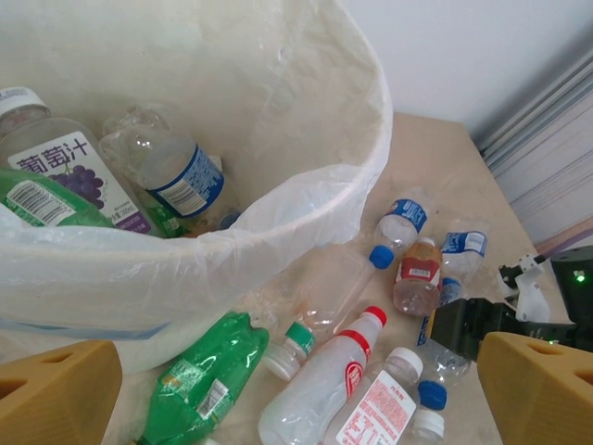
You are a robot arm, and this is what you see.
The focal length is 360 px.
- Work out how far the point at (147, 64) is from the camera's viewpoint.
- 31.1 centimetres.
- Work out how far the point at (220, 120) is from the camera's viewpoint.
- 33.7 centimetres.
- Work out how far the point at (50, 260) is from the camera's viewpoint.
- 9.2 centimetres.
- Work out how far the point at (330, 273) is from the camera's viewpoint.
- 45.6 centimetres.
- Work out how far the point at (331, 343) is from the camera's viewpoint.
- 39.8 centimetres.
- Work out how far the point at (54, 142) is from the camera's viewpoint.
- 26.0 centimetres.
